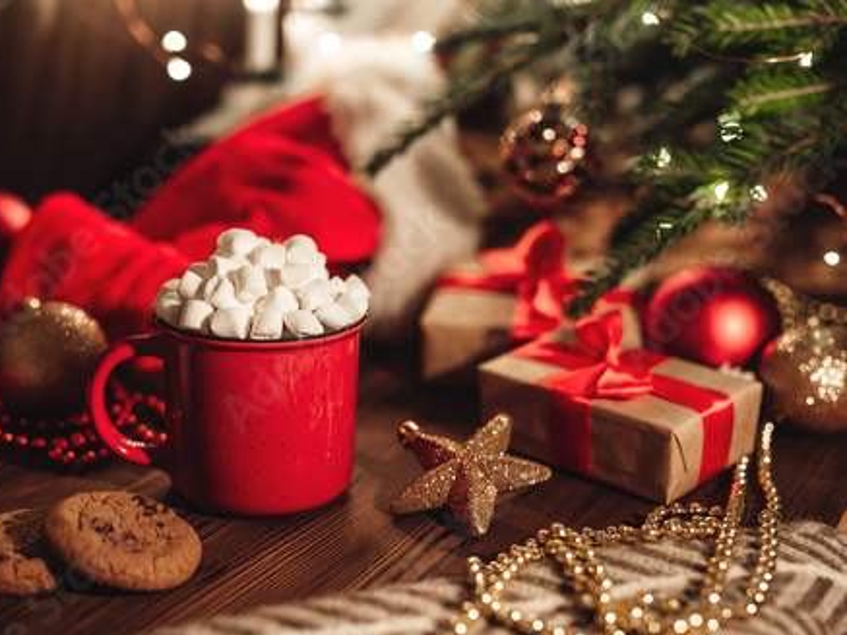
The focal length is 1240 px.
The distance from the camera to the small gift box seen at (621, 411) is 528 mm.
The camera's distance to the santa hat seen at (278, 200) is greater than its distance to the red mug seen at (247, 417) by 214 mm.
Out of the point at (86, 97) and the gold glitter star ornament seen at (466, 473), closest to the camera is the gold glitter star ornament seen at (466, 473).
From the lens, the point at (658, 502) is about 529 mm away.
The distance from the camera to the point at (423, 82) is 750 mm.
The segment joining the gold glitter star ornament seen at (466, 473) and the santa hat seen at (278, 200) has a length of 250 mm.
